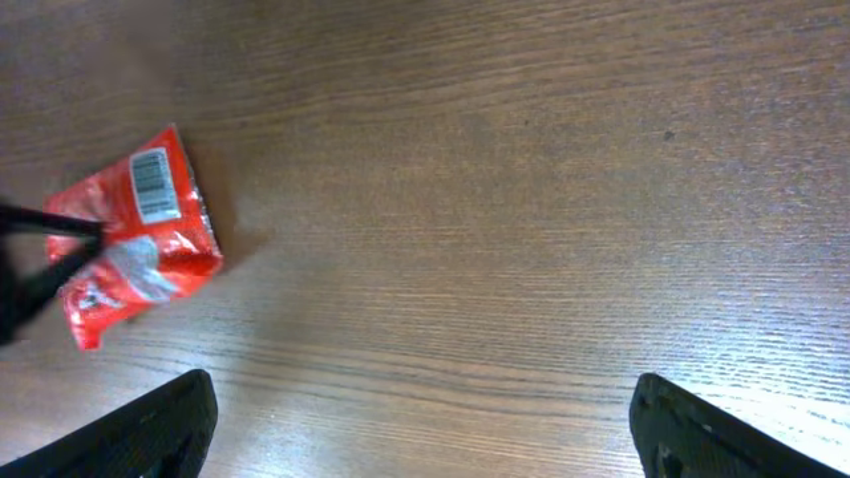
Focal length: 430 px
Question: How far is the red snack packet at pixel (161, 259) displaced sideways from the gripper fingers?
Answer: Left: 0.175 meters.

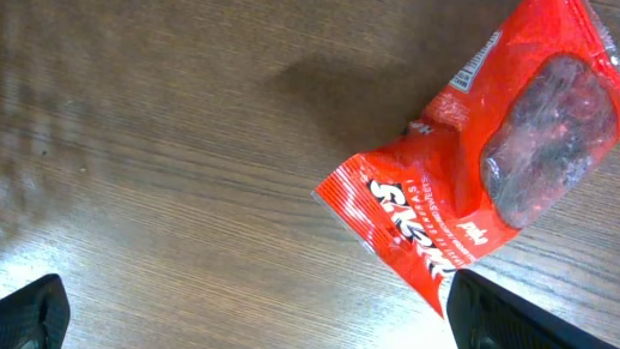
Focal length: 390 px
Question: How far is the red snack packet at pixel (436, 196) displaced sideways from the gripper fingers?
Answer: Right: 0.082 meters.

